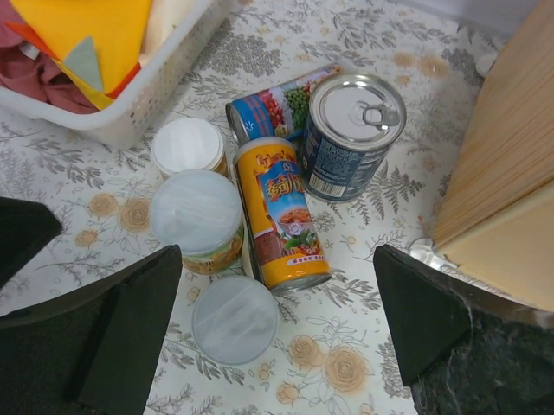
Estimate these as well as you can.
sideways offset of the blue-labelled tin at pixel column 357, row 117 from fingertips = right by 3 inches
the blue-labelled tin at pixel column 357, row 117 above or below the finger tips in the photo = above
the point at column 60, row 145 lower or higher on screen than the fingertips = higher
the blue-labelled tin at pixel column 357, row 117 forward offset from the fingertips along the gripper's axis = 7 inches
